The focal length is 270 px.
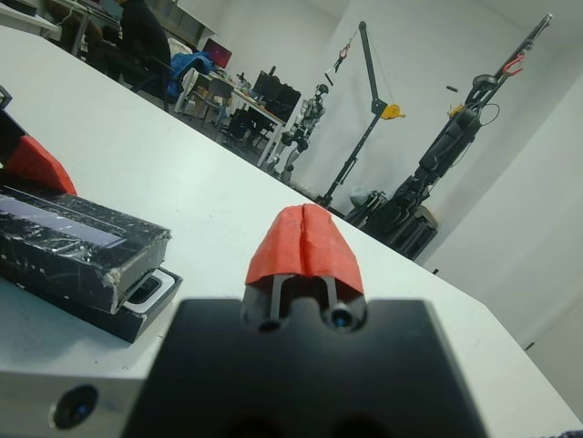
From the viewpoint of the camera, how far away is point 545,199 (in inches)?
85.83

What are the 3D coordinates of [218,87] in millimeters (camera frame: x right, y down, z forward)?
(-1013, -1836, 3341)

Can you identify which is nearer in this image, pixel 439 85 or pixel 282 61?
pixel 439 85

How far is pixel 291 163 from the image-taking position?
2.97m

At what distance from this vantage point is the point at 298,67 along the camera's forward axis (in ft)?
11.43

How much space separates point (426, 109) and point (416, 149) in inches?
15.67

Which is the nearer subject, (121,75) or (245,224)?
(245,224)

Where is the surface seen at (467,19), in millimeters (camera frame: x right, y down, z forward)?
(1629, -2108, 2588)

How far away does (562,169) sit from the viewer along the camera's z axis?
83.83 inches

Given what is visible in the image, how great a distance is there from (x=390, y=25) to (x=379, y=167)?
1.41m

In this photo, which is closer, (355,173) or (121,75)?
(121,75)

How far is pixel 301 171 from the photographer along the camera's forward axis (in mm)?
3273

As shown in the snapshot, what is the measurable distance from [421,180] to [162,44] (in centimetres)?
235.1

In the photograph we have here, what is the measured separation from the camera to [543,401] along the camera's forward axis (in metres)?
0.43

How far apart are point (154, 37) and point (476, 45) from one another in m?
2.96

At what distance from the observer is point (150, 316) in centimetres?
16.0

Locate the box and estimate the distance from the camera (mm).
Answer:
(138, 303), 158 mm

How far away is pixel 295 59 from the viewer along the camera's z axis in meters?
3.48
